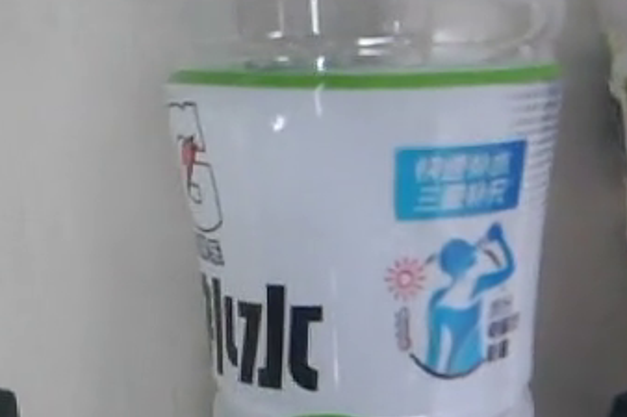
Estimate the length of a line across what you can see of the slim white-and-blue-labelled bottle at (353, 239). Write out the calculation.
Real size: about 5.8 cm
Endpoints: (195, 239), (540, 239)
Size in pixels = 540 - 195 = 345 px
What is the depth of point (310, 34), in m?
0.14
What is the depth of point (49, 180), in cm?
17.7
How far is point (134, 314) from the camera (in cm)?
18.8
